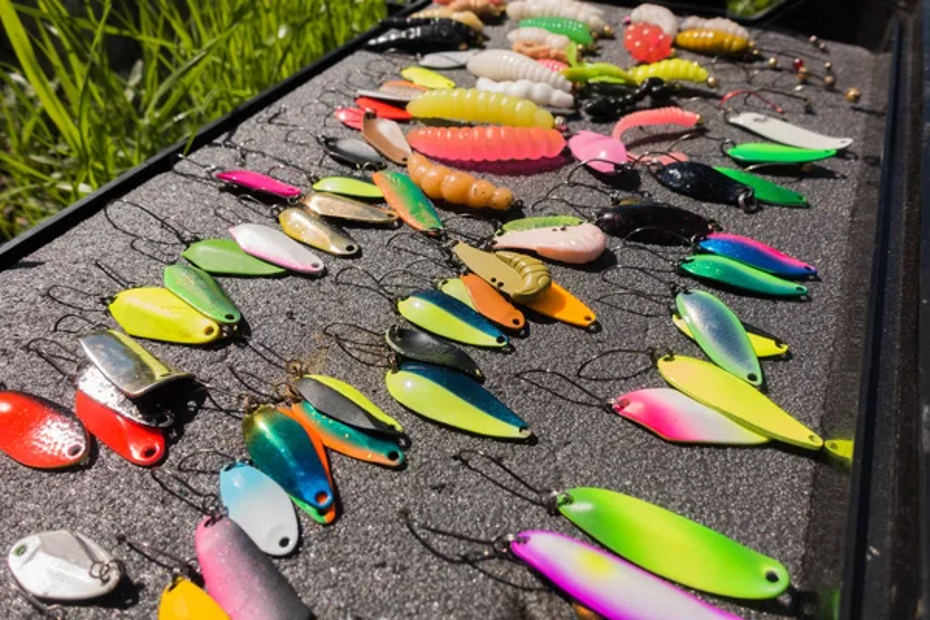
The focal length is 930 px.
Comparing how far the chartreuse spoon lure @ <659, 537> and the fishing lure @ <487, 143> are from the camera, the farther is the fishing lure.
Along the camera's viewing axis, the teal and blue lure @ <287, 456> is 0.155 m out.
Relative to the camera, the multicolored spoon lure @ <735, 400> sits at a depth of 0.167 m.
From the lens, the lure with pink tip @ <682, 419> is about 0.165 m away.
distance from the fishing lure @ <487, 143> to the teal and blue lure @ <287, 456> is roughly 0.103 m
